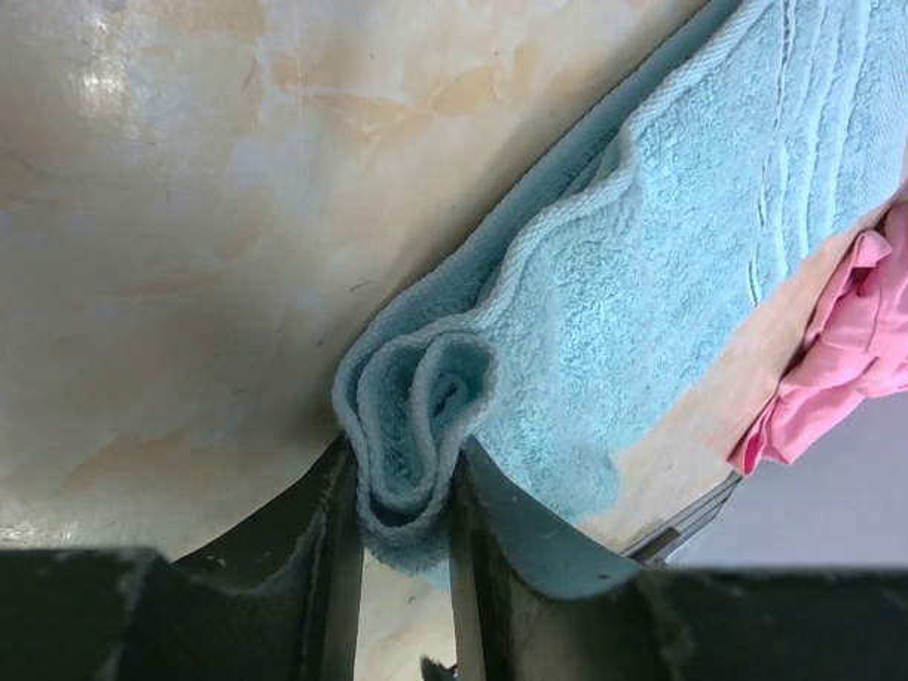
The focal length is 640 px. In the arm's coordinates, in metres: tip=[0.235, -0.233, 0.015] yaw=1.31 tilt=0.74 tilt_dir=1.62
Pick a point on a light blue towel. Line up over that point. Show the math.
Light blue towel: pixel (543, 345)
Spot straight below the gripper: (377, 418)
Offset right in the picture ≈ 0.041 m
Offset up in the picture ≈ 0.011 m
Picture right, in the arm's axes = (cos(yaw), sin(yaw)) = (cos(1.31), sin(1.31)) = (0.258, 0.966)
Picture up, in the arm's axes = (-sin(yaw), cos(yaw)) = (-0.966, 0.258)
Move = offset right × picture right + offset up × picture up = 0.041 × (0.258, 0.966) + 0.011 × (-0.966, 0.258) = (0.000, 0.042) m
New position = tip + move = (0.235, -0.233) + (0.000, 0.042) = (0.235, -0.191) m
Length of the move = √(0.000² + 0.042²) = 0.042 m
Lined up before the move (within 0.02 m)? 0.042 ≥ 0.02, so no
